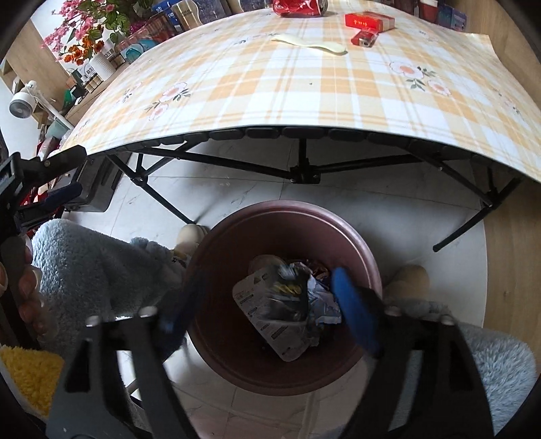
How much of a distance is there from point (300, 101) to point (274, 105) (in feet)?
0.07

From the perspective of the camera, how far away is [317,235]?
31.9 centimetres

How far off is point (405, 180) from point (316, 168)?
0.49 metres

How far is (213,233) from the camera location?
29.0cm

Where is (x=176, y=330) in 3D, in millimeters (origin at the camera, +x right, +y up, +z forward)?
(-42, -50, 75)

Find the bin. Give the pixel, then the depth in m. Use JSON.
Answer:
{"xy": [358, 246], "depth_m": 0.243}

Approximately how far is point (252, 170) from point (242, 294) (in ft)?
0.68

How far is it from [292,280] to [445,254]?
1.737 ft

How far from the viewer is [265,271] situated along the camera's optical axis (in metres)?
0.37

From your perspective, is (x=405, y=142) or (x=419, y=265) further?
(x=419, y=265)

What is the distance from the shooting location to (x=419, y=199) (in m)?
0.57

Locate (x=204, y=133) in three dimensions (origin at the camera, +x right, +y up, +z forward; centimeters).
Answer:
(-5.4, 6.8, 15.4)

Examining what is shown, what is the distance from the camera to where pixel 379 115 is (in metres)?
0.12

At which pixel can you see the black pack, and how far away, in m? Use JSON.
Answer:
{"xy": [287, 300], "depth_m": 0.344}

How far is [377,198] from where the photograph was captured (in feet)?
1.99

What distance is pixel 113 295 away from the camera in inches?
10.46

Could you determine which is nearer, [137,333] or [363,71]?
[137,333]

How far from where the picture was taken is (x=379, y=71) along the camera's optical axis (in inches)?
5.66

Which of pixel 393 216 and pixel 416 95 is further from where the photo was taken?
pixel 393 216
